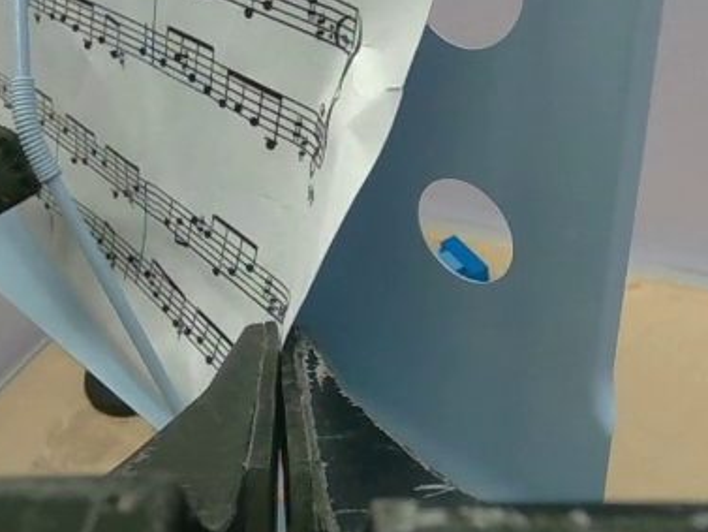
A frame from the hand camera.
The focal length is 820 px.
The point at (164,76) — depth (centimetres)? 14.5
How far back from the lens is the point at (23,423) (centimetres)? 84.5
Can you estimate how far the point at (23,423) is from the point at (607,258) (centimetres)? 83.9
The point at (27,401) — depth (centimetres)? 86.7
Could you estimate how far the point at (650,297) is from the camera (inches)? 31.8
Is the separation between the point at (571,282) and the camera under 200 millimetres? Yes.
